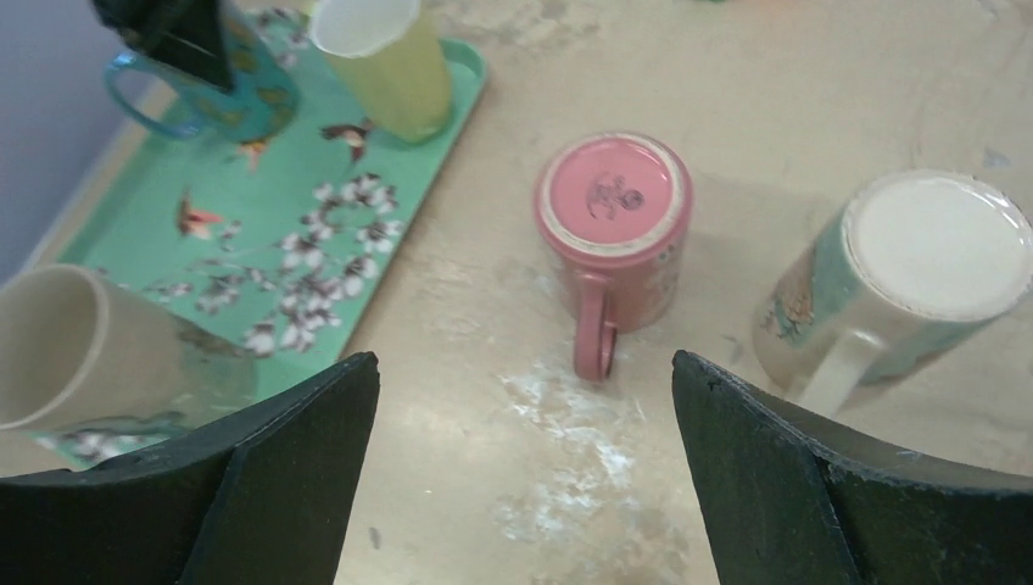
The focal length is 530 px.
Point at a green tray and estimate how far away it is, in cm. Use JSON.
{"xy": [271, 283], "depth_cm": 43.6}
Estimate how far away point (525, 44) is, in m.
0.488
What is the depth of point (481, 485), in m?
0.352
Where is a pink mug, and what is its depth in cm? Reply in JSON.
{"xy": [614, 183], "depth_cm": 28.8}
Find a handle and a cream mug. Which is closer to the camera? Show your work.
Handle: at (597, 332), depth ≈ 30.1 cm
Cream mug: at (913, 271), depth ≈ 21.8 cm
Comparison: 21.8 < 30.1
Closer: cream mug
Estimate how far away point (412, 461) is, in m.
0.366
